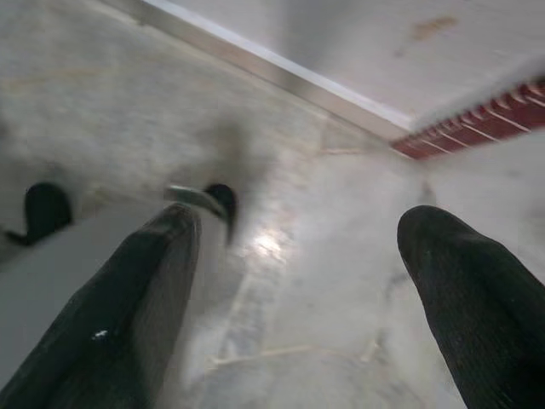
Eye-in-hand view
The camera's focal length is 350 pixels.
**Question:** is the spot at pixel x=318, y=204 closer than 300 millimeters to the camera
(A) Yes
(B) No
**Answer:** (B) No

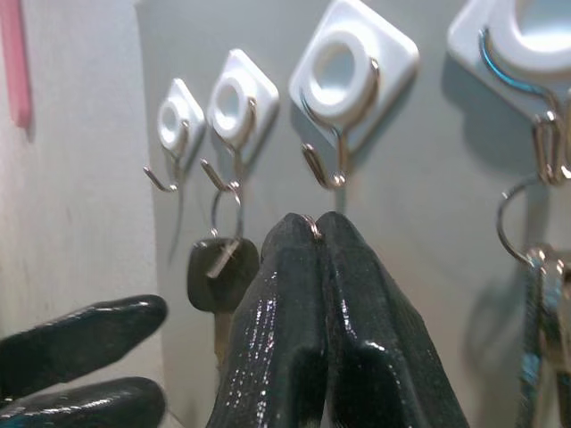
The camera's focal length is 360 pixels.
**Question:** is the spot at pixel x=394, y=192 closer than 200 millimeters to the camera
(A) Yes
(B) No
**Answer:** (A) Yes

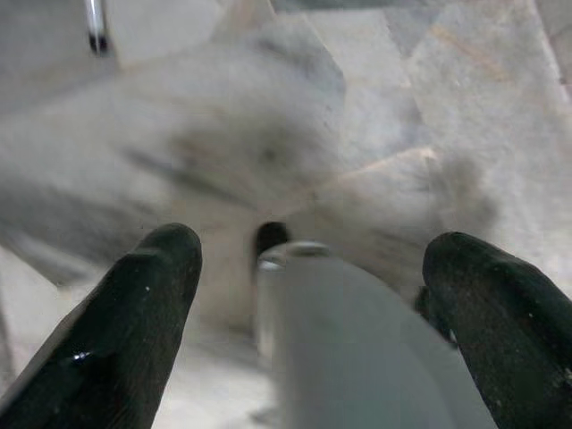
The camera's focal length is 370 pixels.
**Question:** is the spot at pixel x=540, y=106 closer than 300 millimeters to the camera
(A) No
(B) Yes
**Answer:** (A) No

